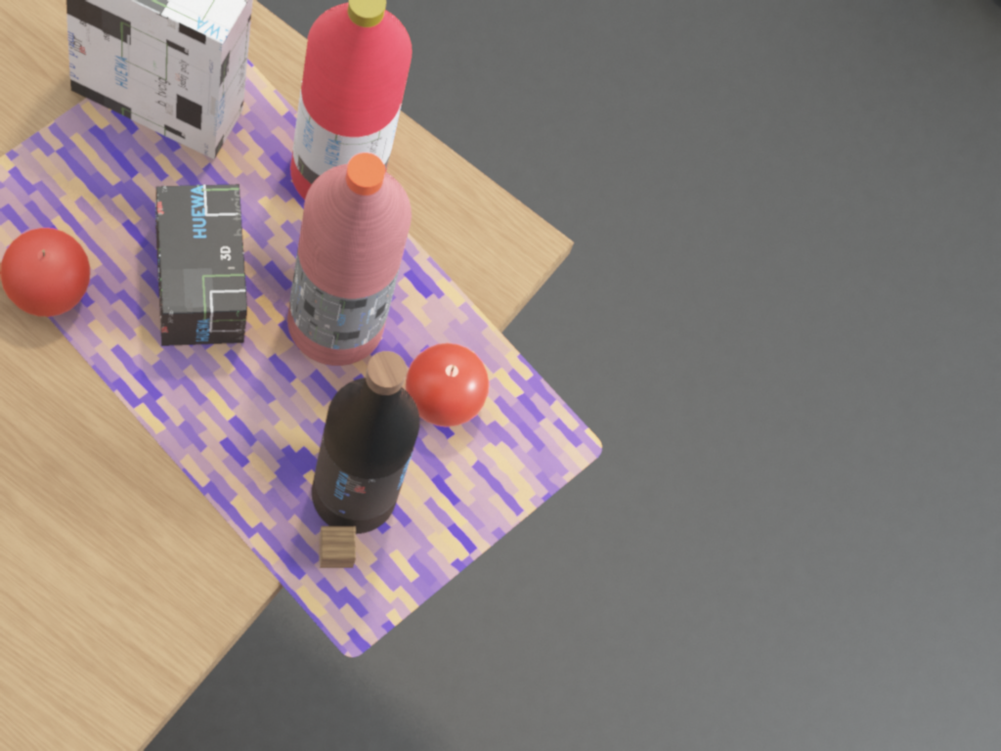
need distance the box seen at (200, 264) to the bottle seen at (366, 447)
[feet] Use a full sentence.
Measured in 3D, the distance from the box seen at (200, 264) to the bottle seen at (366, 447) is 0.9 ft.
For this photo, is the spot at (37, 445) or the spot at (803, 527) closer to the camera? Use a full sentence.
Of the spot at (37, 445) and the spot at (803, 527), the lower depth value goes to the spot at (37, 445).
Next, the distance between the spot at (74, 179) and the spot at (591, 604). [feet] Use a full sentence.
From the spot at (74, 179) to the spot at (591, 604) it is 3.5 ft.
Distance from the spot at (37, 445) to the spot at (69, 39)? [feet] Use a full sentence.
In the real scene, the spot at (69, 39) and the spot at (37, 445) are separated by 1.2 ft, point to point.
What is the depth value of the box seen at (200, 264)? [feet] Use a full sentence.
In this image, the depth of the box seen at (200, 264) is roughly 6.9 ft.
